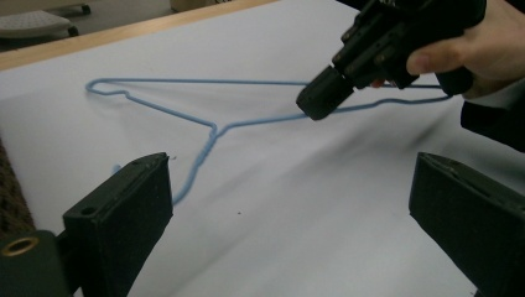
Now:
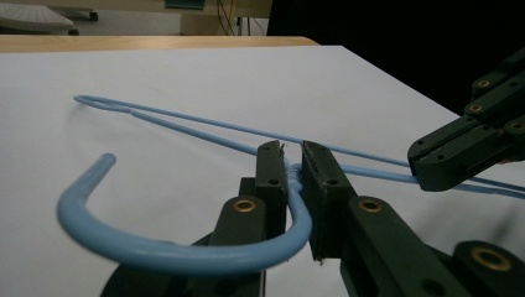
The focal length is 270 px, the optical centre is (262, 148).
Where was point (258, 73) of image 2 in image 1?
[234, 37]
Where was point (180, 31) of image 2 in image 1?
[170, 6]
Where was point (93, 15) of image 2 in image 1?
[85, 8]
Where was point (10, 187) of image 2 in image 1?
[69, 151]
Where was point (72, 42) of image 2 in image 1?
[77, 43]
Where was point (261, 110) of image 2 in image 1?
[238, 69]
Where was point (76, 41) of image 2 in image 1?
[79, 41]
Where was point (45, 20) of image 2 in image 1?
[44, 24]
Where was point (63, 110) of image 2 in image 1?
[86, 97]
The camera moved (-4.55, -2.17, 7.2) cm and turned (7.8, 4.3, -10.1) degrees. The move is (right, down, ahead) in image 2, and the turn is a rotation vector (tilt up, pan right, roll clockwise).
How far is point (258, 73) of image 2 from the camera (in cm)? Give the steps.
Match in image 1: (234, 37)
Lens distortion: small
With the camera's turn undone = (234, 37) rotated by (-7.8, -4.3, 10.1) degrees = (231, 72)
Parallax in x = 231 − 258 = -27 px
Pixels from centre = 231 − 262 = -31 px
Depth = (focal length × move right − pixels from centre × move ahead) / parallax = (270 × (-4.55) − (-31) × 7.2) / (-27) = (-1228.5 − (-223.2)) / (-27) = -1005.3 / (-27) = 37.2 cm
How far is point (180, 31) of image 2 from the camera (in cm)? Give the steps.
Match in image 1: (170, 6)
Lens distortion: small
With the camera's turn undone = (170, 6) rotated by (-7.8, -4.3, 10.1) degrees = (176, 32)
Parallax in x = 176 − 180 = -4 px, too small to triangulate
Depth by eye ≈ 192.4 cm
